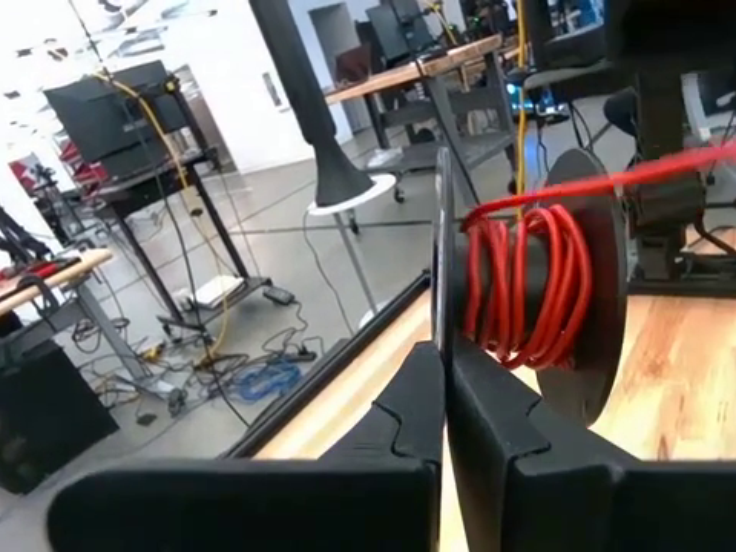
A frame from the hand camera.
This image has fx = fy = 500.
Input: How far from the camera would you say the point at x=215, y=416 is? In m, please. Roughly is fine. Digits only.
Output: 2.2
Input: What's the distance to the point at x=147, y=200 from the camera position? In m, please. Roughly is fine. Digits only.
Output: 2.6
Input: Quick one: the point at x=373, y=289 or the small black spool at x=534, y=284, which is farther out from the camera?
Output: point at x=373, y=289
Input: Please report the distance between the lens and the point at x=105, y=427. In m, please. Roughly is fine. Digits only.
Output: 2.3
Input: Give the depth of the point at x=330, y=327 relative to the camera. In m, please. Roughly is fine. Digits only.
Output: 2.5
Input: Estimate depth: the point at x=51, y=261. In m, please. Roughly is fine. Digits only.
Output: 2.2
Input: how far between the point at x=373, y=289 and the small black spool at x=534, y=284
In m, please. Roughly is fine. Digits only.
Output: 2.6
